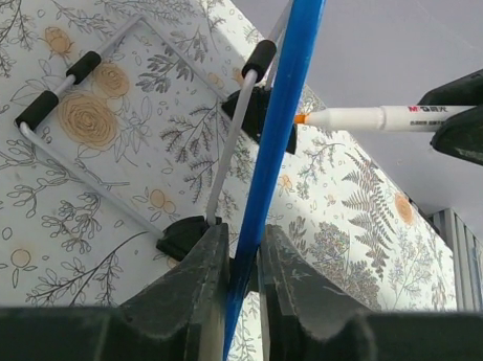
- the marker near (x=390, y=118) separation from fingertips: 6.6 cm
